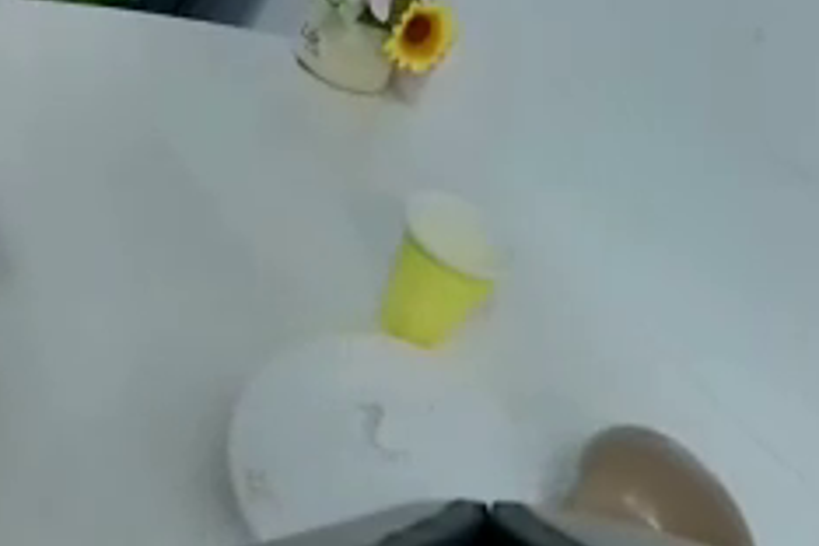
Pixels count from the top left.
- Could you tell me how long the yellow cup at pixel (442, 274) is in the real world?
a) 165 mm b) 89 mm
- b)
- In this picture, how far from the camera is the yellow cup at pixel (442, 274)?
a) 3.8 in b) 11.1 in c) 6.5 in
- b)
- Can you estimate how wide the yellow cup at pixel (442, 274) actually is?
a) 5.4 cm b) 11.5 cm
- a)
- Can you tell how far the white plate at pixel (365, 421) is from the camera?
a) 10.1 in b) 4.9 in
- a)
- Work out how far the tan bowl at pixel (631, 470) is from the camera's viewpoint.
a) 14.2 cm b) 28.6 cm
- b)
